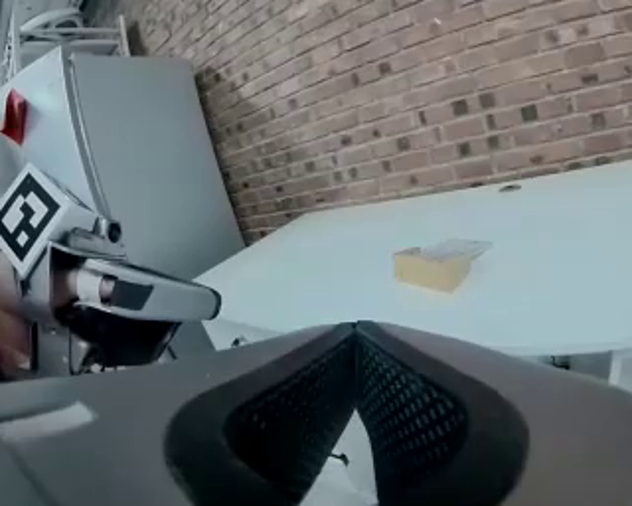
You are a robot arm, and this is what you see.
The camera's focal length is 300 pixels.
the spot at (261, 333) camera range: 19.7 inches.
the spot at (265, 133) camera range: 42.6 inches.
the spot at (455, 291) camera range: 15.2 inches.
